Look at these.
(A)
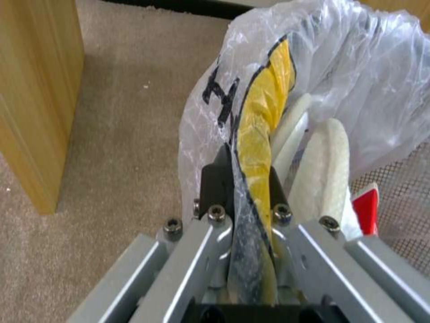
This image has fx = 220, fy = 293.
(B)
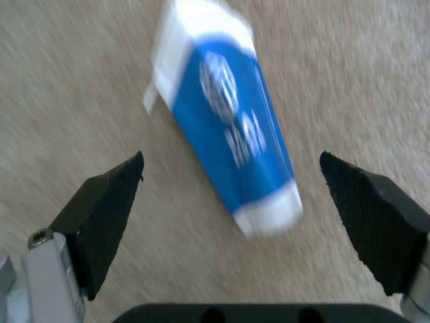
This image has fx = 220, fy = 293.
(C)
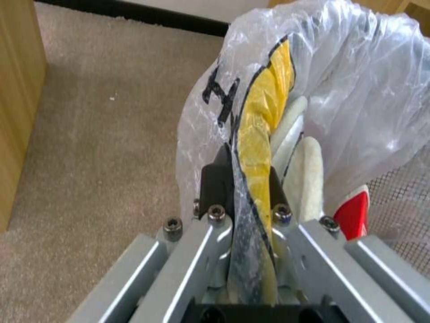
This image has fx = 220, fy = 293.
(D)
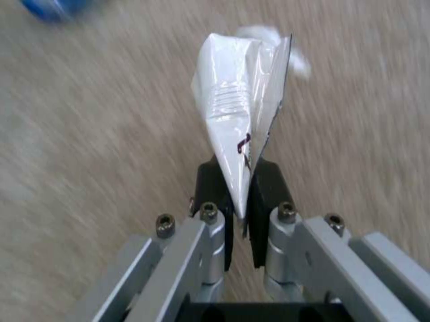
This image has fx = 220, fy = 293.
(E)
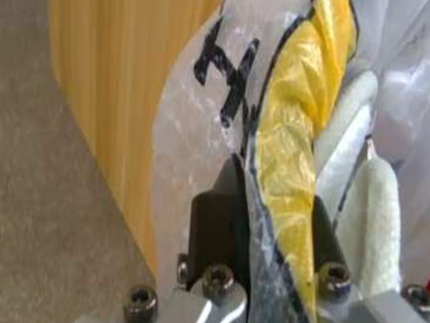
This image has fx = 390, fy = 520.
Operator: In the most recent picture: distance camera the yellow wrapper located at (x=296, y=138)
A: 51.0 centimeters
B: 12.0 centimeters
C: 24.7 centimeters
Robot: B
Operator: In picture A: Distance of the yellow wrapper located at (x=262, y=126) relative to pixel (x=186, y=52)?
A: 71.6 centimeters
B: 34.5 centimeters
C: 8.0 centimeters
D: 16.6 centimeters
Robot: A
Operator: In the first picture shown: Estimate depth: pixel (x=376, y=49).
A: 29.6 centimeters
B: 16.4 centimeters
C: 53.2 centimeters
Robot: B
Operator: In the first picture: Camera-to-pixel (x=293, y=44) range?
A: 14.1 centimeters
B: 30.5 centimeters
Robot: A
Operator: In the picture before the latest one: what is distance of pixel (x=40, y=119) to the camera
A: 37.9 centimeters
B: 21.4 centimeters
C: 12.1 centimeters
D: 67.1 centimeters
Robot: B
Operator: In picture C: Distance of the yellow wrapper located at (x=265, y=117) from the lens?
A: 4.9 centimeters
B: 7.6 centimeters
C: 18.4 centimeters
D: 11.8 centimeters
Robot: D
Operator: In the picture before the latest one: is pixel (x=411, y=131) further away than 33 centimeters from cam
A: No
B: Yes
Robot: A
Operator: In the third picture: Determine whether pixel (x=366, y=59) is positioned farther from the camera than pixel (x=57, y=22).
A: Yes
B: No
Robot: B
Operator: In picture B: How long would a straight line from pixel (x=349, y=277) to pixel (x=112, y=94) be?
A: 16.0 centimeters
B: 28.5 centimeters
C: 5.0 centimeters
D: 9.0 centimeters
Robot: B
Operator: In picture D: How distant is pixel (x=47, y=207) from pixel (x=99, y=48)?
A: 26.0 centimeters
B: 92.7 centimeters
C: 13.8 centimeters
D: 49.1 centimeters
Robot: C
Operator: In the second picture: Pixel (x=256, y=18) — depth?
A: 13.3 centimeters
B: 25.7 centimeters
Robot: B
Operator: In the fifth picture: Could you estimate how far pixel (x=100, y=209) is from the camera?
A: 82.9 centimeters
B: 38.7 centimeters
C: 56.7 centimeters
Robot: C
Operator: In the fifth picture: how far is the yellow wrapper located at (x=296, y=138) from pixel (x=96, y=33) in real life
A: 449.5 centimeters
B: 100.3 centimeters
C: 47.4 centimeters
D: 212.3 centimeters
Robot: C
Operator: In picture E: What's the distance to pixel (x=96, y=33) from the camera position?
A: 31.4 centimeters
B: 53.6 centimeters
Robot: B
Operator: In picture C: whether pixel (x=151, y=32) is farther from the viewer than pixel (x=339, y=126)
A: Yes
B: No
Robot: A
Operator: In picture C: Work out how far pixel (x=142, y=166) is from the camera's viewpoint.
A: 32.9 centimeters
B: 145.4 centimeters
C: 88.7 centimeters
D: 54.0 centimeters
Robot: D
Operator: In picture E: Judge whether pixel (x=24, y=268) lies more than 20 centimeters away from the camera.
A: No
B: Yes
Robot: B
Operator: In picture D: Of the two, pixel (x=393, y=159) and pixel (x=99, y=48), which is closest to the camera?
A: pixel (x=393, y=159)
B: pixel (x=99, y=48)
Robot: A
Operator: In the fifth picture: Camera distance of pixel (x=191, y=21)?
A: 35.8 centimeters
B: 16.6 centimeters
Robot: A
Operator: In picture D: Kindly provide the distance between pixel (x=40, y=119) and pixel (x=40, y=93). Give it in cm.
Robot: 2.5 centimeters
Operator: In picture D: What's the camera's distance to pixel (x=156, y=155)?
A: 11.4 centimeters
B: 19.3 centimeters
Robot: B
